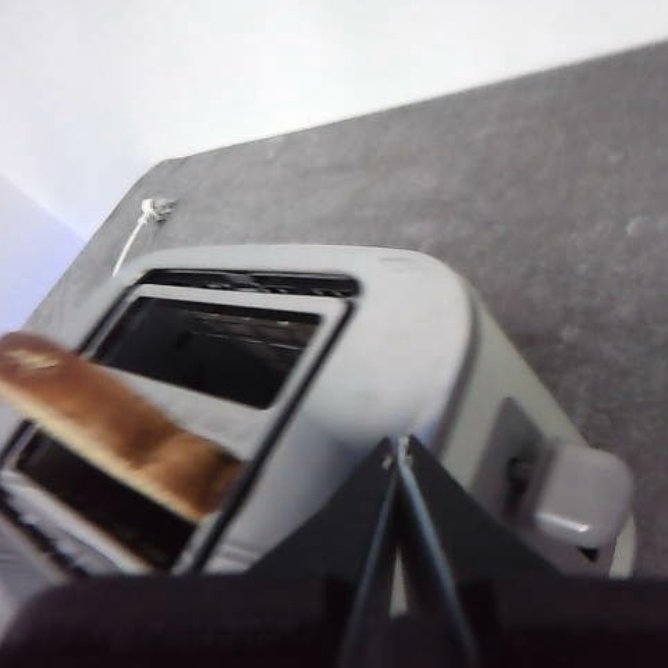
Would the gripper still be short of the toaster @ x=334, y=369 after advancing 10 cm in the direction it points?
no

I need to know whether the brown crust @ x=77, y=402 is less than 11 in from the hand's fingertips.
yes

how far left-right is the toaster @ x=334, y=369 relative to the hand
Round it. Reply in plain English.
The lateral offset of the toaster @ x=334, y=369 from the gripper fingertips is 2 cm left.

